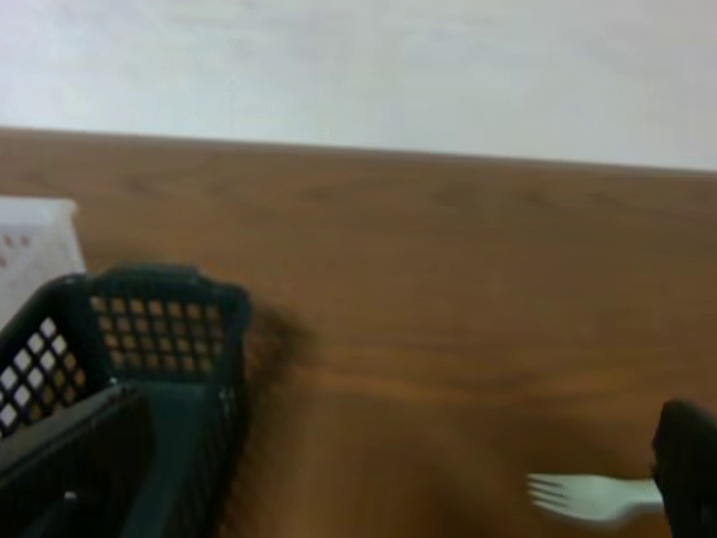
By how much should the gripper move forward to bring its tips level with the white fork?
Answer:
About 14.5 centimeters, forward only.
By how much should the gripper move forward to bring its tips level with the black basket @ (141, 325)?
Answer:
About 21.1 centimeters, forward only.
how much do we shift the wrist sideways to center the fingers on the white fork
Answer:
It's 11.2 centimeters to the right.
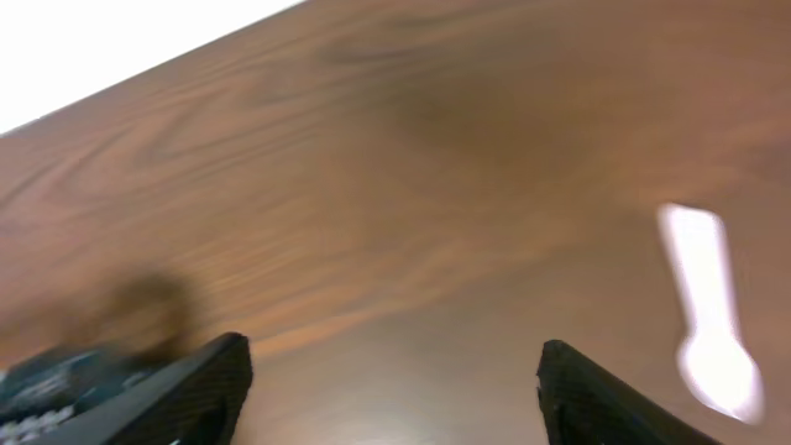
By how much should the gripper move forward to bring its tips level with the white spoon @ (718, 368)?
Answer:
About 16.3 centimeters, forward only.
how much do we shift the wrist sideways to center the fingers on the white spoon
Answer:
It's 25.3 centimeters to the right.
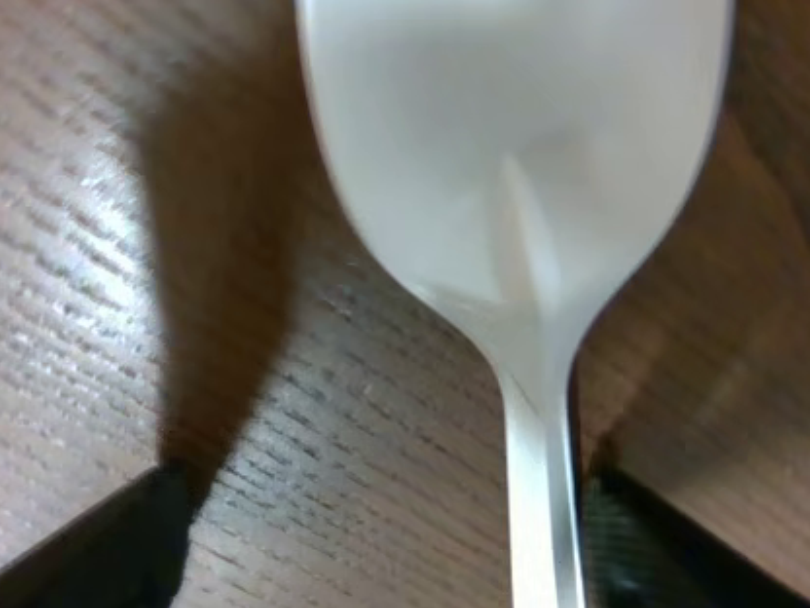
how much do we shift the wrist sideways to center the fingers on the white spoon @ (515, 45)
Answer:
It's 1.5 centimeters to the right.
